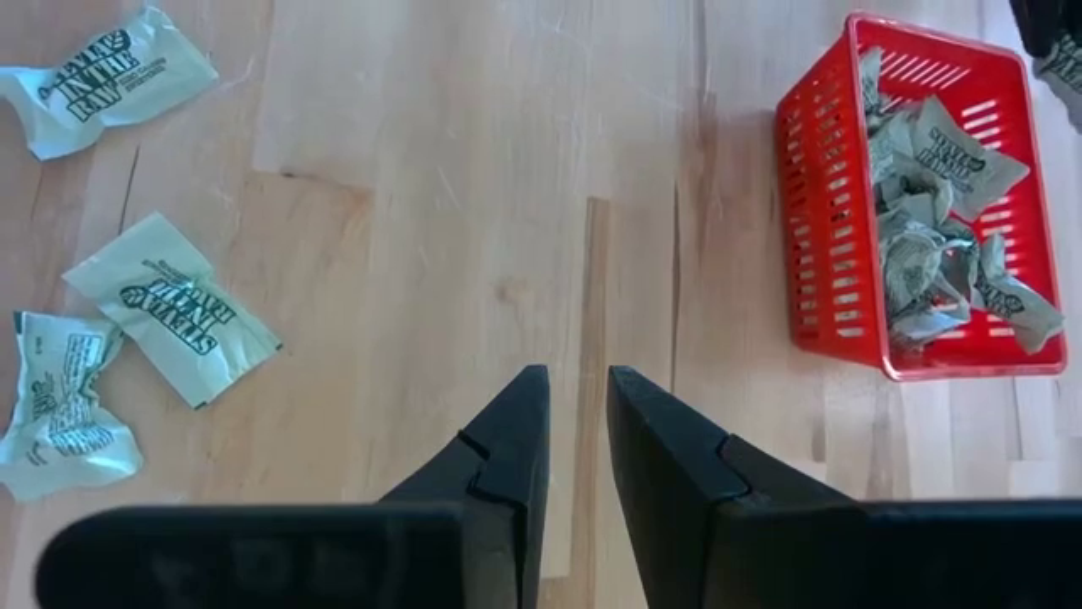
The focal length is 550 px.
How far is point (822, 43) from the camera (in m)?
0.30
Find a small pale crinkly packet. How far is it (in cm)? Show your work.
Position in the image: (144, 278)
Edge pixels: (111, 243), (241, 376)
Span in the image = √((241 - 111)² + (376 - 243)²) = 186 px
Real span ≈ 5.7 cm
Depth = focal length · real span / span in the image = 550 · 5.7 / 186 = 16.9 cm
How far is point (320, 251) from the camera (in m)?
0.20
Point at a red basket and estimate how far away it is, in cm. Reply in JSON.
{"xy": [964, 70], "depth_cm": 26.2}
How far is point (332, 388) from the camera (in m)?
0.19
